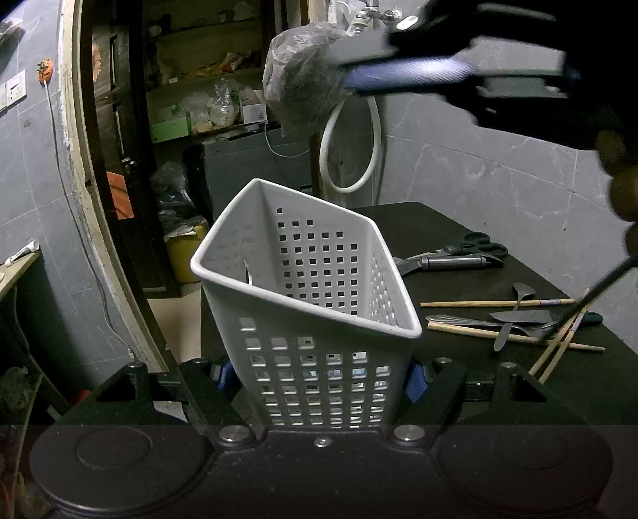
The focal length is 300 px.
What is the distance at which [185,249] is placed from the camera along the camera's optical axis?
1569 millimetres

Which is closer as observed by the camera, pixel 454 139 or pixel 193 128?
pixel 454 139

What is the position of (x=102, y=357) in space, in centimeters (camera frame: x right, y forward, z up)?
(-80.1, 83.8, -28.3)

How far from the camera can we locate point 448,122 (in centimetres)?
48.9

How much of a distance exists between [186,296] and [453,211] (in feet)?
5.184

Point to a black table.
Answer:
[590, 383]

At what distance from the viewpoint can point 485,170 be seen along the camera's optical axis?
44.0cm

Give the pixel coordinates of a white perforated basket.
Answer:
(310,287)

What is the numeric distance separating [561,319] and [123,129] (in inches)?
68.44

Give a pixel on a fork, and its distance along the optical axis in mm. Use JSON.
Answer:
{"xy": [478, 323], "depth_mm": 298}

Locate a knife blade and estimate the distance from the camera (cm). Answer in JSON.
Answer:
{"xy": [522, 317], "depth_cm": 29.6}

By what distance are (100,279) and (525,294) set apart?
1.029 metres

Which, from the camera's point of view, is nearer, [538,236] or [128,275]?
[538,236]

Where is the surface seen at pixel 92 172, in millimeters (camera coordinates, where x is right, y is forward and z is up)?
(-657, 619, 304)

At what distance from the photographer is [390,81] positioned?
113 millimetres

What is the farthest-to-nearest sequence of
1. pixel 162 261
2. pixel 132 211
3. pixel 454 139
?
pixel 162 261, pixel 132 211, pixel 454 139

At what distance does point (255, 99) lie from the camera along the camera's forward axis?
152.8 centimetres

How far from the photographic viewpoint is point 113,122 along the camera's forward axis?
1.064 meters

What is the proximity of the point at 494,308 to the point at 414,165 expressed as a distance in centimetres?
44.0

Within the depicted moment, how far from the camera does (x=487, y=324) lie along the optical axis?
11.63 inches

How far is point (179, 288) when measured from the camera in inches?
66.30
